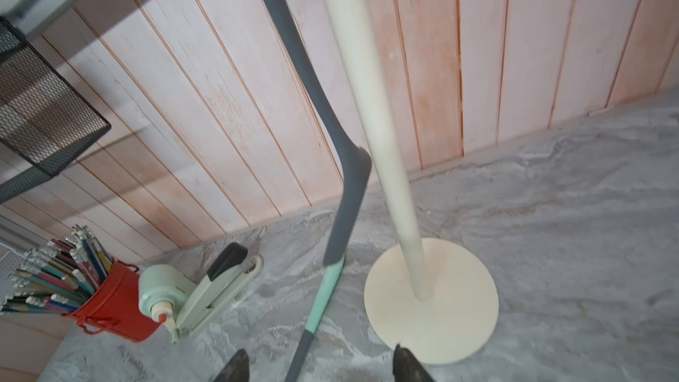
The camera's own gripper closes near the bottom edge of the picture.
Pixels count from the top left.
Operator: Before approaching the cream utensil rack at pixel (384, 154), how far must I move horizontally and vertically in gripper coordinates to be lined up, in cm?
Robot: Right: 3.5 cm, up: 5.4 cm
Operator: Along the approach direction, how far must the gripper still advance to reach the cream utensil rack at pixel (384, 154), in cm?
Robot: 8.7 cm
